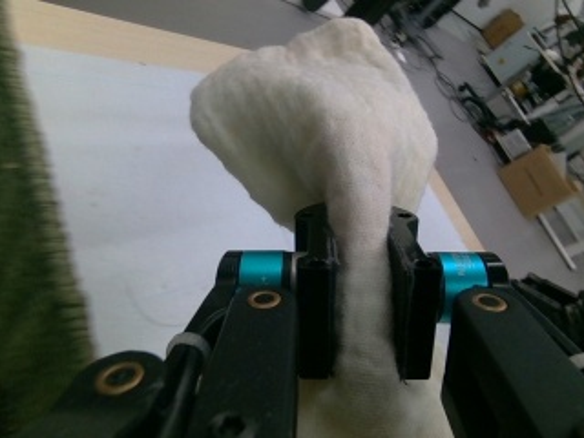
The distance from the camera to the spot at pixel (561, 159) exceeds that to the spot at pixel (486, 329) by 2.7 m.
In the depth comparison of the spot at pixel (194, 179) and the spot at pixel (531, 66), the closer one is the spot at pixel (194, 179).
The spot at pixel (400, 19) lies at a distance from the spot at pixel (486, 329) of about 3.7 m.
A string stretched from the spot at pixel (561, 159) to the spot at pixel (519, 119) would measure 0.7 m.
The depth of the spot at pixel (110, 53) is 0.3 m.
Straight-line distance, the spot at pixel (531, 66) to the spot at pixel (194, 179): 4.3 m.
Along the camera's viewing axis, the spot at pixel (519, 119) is 3.3 m out.
